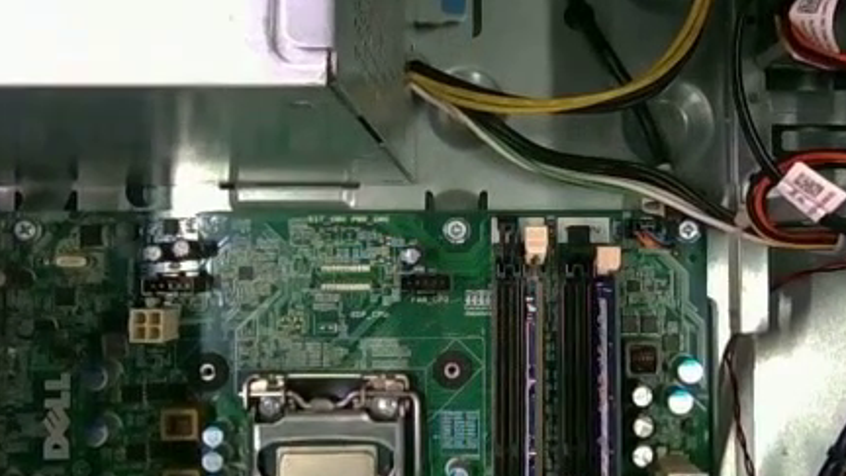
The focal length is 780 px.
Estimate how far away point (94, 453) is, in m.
0.24
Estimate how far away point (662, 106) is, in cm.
25.5
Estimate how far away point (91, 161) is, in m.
0.19
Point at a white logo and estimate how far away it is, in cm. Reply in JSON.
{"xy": [57, 388], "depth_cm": 23.7}
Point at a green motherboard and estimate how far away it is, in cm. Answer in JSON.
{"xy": [179, 388], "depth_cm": 23.7}
